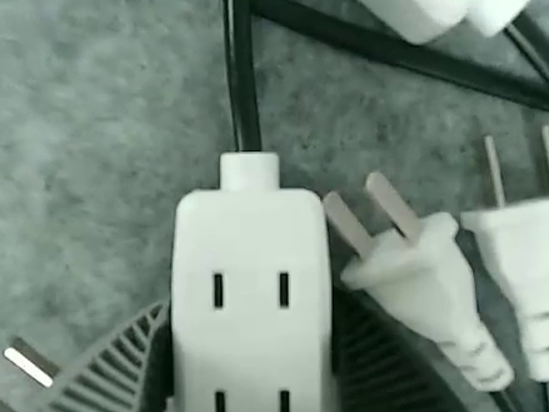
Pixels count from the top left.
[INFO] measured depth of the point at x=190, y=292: 8.5 cm
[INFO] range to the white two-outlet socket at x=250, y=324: 8.6 cm
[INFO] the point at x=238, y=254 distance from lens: 8.4 cm
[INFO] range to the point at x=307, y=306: 8.6 cm
